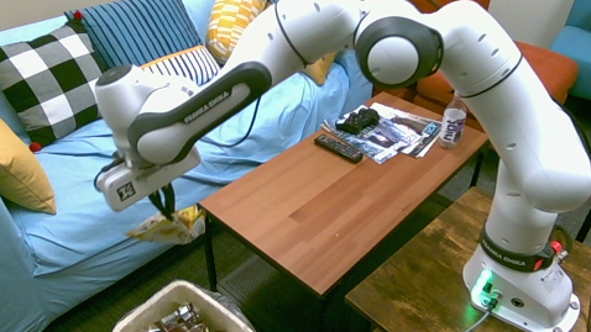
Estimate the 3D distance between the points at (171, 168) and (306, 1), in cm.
44.3
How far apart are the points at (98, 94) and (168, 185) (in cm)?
24.8
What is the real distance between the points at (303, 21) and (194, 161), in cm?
41.5
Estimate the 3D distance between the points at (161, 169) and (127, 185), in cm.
6.9
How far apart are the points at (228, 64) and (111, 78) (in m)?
0.217
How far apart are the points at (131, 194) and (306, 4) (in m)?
0.491
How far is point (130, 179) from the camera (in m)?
0.923
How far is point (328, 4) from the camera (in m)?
0.711
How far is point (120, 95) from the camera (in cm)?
82.0
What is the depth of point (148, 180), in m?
0.948
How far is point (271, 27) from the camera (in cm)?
73.5
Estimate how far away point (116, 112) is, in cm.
83.4
